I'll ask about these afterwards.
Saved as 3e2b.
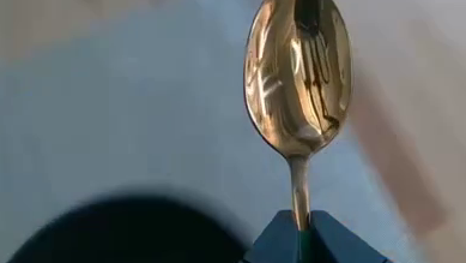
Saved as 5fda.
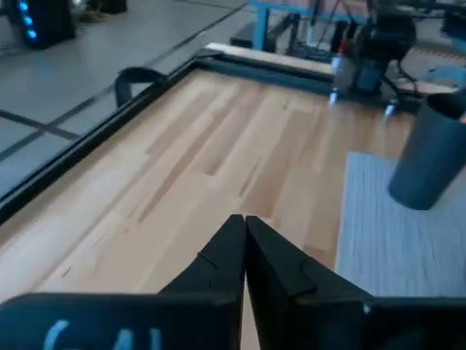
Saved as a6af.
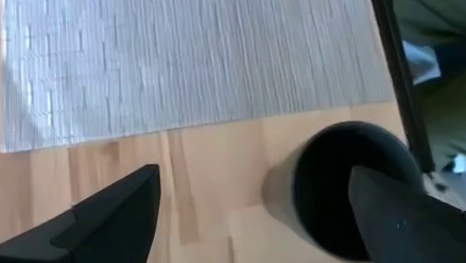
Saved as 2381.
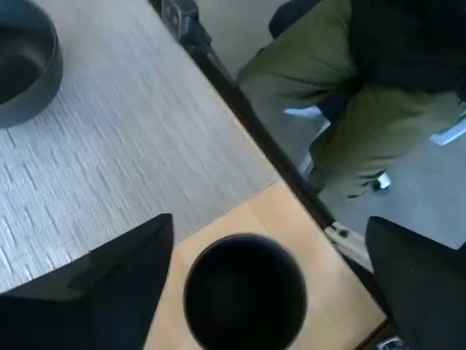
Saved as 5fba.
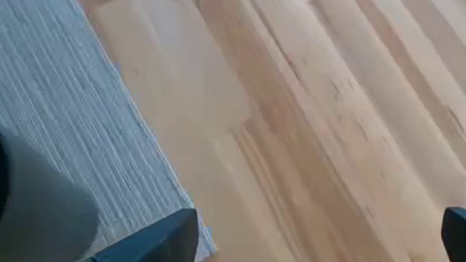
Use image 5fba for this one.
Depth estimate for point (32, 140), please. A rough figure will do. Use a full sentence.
Along the camera's viewing axis, point (32, 140) is 282 mm out.
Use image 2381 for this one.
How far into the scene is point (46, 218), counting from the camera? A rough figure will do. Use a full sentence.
The camera sees point (46, 218) at a depth of 329 mm.
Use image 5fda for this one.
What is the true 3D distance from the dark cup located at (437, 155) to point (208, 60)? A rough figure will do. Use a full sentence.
The distance separating the dark cup located at (437, 155) and point (208, 60) is roughly 515 mm.
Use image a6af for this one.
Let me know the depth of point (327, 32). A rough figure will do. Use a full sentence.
The photo places point (327, 32) at a depth of 355 mm.
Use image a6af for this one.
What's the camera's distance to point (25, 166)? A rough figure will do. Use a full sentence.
Point (25, 166) has a depth from the camera of 298 mm.
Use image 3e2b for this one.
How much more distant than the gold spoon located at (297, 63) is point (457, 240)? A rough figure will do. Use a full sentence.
Point (457, 240) sits deeper in the scene than the gold spoon located at (297, 63), by 135 mm.
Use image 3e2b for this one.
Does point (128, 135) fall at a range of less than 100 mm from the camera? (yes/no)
No
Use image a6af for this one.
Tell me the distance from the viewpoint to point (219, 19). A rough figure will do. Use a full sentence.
The camera's distance to point (219, 19) comes out to 342 mm.
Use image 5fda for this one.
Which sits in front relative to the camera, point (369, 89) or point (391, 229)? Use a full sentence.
Measured from the camera, the closer of point (369, 89) and point (391, 229) is point (391, 229).
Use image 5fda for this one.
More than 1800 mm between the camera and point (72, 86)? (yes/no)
Yes
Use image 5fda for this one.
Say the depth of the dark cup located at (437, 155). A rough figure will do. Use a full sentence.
The range from the camera to the dark cup located at (437, 155) is 358 mm.
